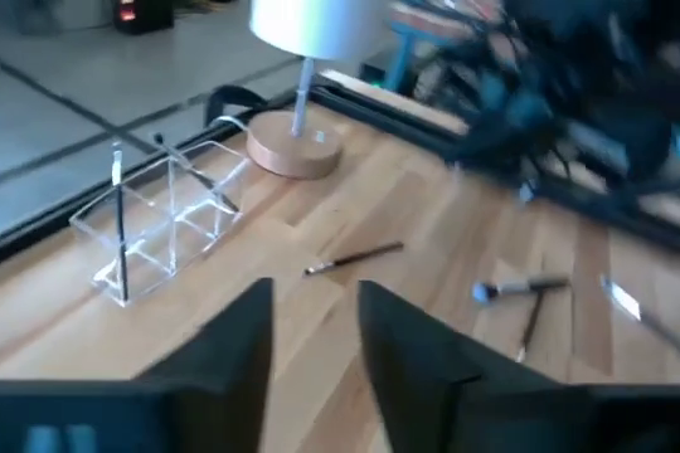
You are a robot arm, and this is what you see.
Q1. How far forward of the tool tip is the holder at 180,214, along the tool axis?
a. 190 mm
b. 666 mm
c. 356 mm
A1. c

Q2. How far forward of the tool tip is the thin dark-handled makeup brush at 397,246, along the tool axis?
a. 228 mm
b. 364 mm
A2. b

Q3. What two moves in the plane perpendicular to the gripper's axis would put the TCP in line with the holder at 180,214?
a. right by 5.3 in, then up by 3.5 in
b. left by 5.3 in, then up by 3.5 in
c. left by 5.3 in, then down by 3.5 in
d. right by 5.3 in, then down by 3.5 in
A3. c

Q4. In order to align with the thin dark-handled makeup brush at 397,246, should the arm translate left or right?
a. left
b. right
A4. b

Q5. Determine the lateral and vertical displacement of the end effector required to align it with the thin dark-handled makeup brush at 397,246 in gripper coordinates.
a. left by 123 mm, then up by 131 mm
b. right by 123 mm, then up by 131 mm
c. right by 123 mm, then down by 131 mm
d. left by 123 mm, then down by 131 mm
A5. c

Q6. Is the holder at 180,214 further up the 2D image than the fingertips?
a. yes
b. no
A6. a

